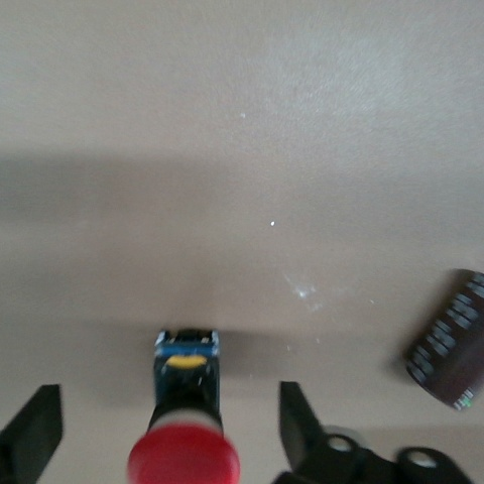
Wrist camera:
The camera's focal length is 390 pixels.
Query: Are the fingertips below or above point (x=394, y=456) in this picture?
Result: Above
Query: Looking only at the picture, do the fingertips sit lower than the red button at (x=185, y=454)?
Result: No
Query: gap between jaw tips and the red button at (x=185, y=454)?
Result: About 3.6 cm
